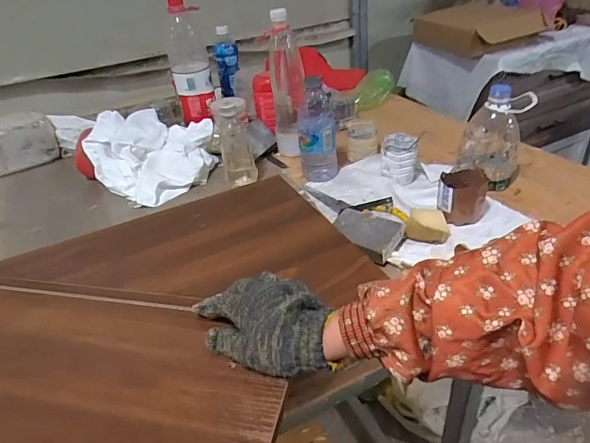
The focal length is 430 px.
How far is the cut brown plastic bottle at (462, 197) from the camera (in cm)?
66.8
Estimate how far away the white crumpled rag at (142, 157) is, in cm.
87.7
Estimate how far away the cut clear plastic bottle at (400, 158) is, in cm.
78.4
